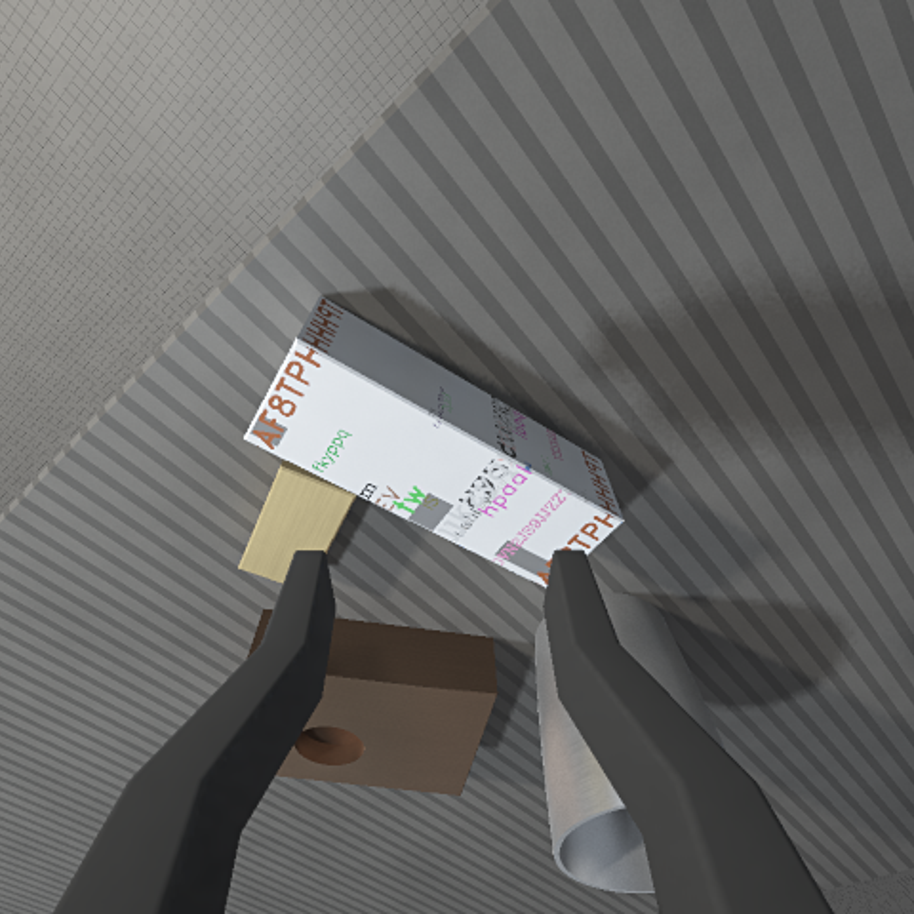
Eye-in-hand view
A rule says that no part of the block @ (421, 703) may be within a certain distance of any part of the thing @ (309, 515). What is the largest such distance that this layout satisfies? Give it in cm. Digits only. 3.3
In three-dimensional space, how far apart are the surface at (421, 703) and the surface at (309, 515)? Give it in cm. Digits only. 10.3
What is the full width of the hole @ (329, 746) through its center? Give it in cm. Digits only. 3.3
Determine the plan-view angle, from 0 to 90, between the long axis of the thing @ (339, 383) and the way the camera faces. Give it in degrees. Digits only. 56
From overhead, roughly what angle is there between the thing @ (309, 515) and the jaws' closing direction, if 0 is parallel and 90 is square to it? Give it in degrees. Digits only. 64
